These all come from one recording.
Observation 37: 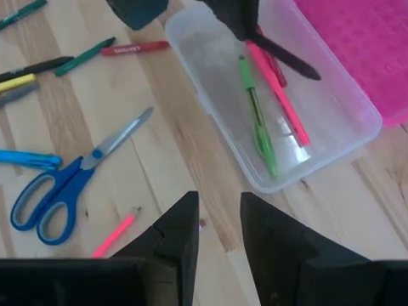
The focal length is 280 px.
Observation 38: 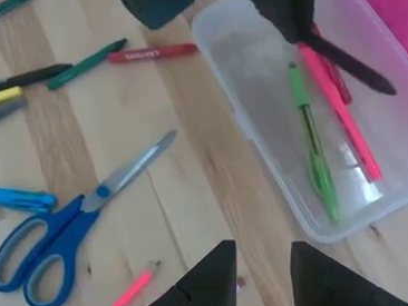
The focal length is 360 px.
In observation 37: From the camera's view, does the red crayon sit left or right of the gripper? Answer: Left.
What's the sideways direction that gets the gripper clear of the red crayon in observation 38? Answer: Right.
